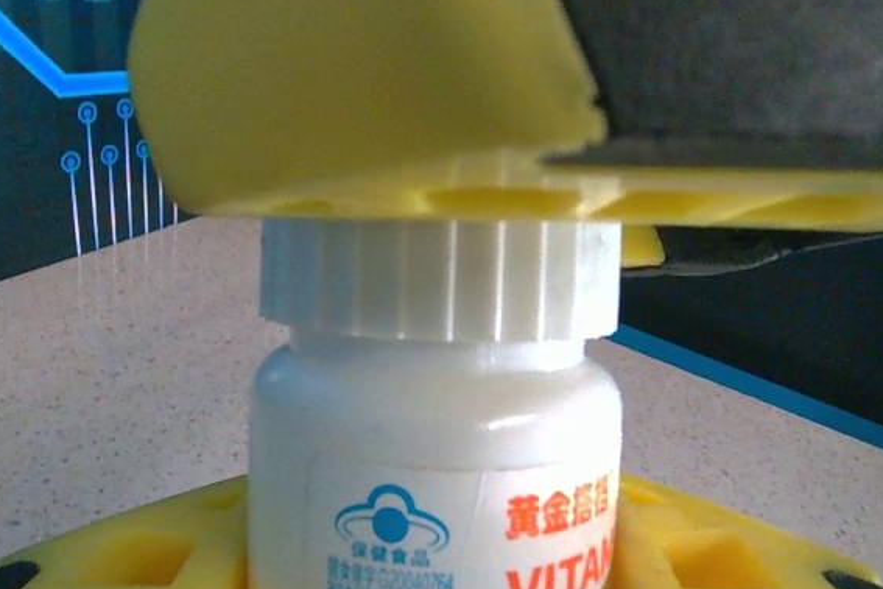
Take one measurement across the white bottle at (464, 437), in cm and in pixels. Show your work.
Physical size ≈ 3.9 cm
Edges: (249, 437), (622, 437)
Apparent size = 622 - 249 = 373 px
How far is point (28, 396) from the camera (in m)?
0.38
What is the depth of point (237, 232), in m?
0.64
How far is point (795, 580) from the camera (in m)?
0.06
